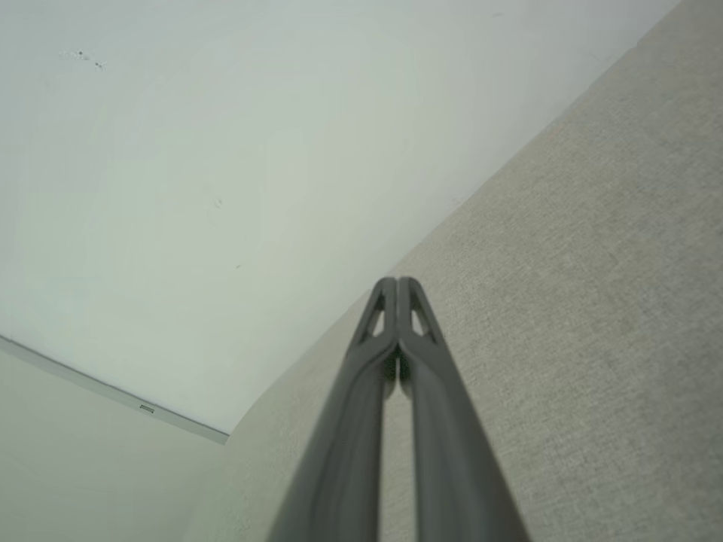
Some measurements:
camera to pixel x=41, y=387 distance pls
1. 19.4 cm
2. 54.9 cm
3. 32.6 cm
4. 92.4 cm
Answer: 4
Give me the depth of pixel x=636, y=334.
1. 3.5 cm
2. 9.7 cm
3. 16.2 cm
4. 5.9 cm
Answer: 3
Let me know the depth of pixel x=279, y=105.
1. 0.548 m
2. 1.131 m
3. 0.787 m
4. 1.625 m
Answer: 1
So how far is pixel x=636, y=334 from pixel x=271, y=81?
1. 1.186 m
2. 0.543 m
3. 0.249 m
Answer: 2
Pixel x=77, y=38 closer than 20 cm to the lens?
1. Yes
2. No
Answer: 2
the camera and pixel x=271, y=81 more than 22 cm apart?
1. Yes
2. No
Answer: 1
